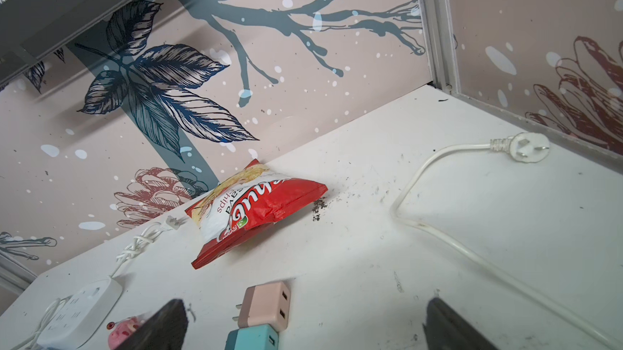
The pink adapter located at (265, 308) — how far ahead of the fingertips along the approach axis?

9.7 cm in the pointing direction.

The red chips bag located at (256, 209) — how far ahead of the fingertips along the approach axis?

19.5 cm in the pointing direction.

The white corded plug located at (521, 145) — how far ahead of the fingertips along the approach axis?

18.4 cm in the pointing direction.

